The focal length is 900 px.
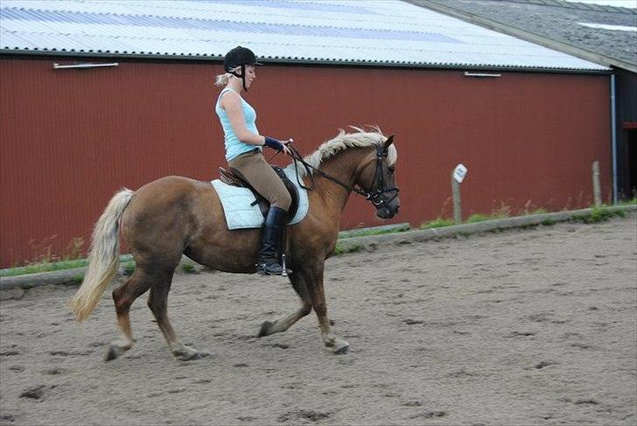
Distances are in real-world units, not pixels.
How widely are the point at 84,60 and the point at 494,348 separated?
8.37 meters

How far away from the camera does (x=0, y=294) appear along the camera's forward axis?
30.2 ft

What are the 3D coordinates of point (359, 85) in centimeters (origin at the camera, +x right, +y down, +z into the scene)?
(74, -233, 1650)

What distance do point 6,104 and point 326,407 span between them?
27.1 ft

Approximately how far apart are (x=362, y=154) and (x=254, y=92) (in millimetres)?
7774

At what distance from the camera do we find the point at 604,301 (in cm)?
850

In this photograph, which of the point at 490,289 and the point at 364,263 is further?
the point at 364,263

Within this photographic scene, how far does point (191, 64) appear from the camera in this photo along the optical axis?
14227mm

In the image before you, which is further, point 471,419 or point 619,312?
point 619,312

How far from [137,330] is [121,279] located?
219 centimetres

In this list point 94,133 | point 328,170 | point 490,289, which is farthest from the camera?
point 94,133

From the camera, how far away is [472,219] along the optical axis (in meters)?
14.1

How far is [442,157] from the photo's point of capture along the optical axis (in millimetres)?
17797

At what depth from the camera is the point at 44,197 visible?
12.7m

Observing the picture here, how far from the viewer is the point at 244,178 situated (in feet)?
23.1

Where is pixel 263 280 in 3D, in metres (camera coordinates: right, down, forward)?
(-0.61, 0.75, 10.05)

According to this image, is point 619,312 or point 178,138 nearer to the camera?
point 619,312

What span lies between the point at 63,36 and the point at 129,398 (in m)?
9.07

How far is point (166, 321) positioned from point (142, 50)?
773cm

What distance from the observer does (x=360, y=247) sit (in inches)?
463

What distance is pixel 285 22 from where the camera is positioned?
19.0 metres

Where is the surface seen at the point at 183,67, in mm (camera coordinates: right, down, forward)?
(-2115, -2273, 14141)

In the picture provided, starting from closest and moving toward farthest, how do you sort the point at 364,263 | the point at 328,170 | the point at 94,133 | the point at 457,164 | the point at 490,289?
1. the point at 328,170
2. the point at 490,289
3. the point at 364,263
4. the point at 94,133
5. the point at 457,164
